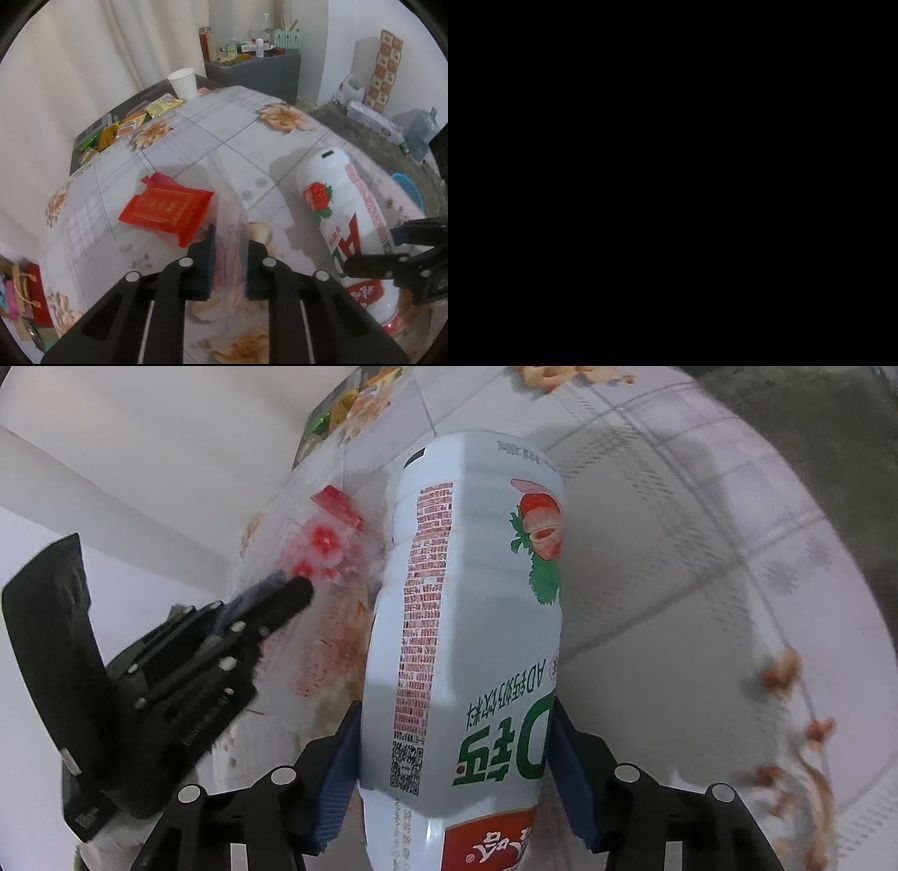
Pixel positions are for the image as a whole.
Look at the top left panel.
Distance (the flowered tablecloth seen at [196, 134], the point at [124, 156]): 13.6 cm.
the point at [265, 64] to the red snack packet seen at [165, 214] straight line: 83.2 cm.
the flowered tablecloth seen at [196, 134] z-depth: 26.5 cm.
